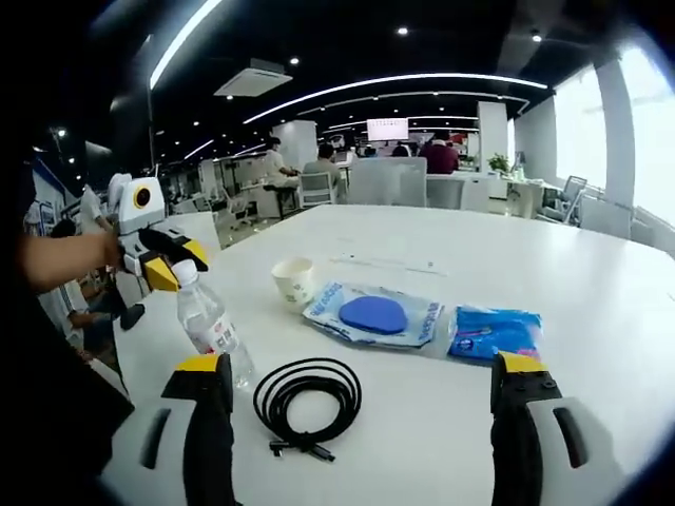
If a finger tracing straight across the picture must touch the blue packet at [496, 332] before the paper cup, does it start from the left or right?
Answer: Right.
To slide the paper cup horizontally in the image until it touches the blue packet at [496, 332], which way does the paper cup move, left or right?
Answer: Right.
